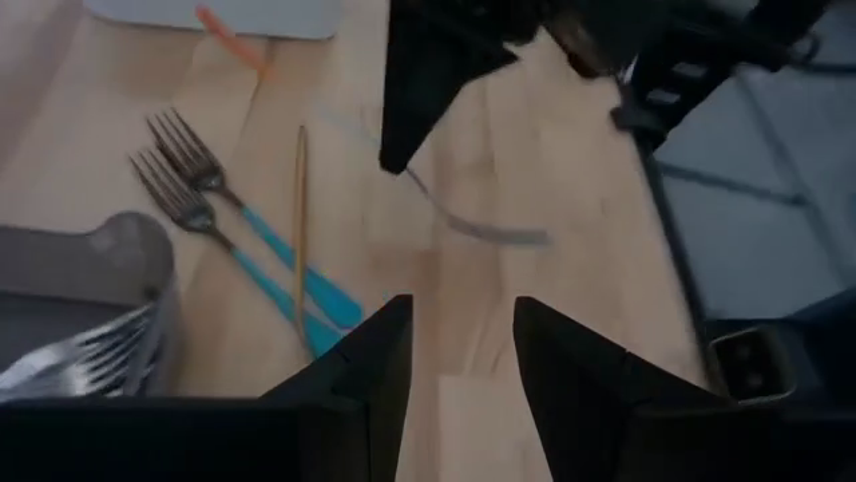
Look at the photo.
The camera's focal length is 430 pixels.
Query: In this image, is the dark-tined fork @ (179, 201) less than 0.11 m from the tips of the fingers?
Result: nope
